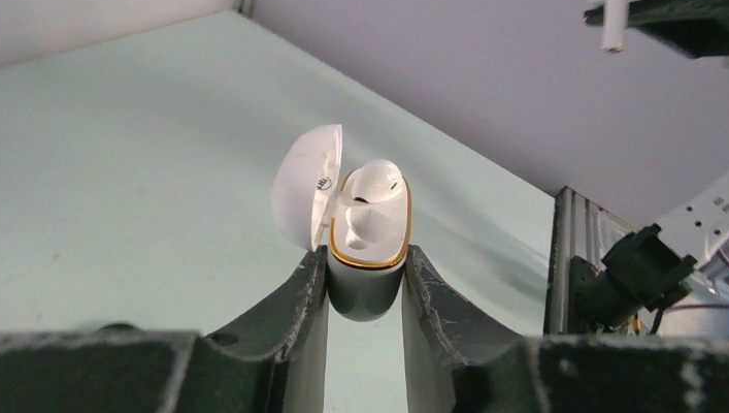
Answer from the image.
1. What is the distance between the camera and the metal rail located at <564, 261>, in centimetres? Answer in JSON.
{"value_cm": 65.4}
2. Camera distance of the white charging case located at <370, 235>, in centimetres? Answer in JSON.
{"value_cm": 12.4}
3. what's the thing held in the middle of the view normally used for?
storing and charging earbuds
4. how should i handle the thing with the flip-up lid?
hold it gently by the body and don't push on the lid or its hinge.
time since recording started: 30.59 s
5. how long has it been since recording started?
30.59 s
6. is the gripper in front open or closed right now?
it's closed on a small white case.
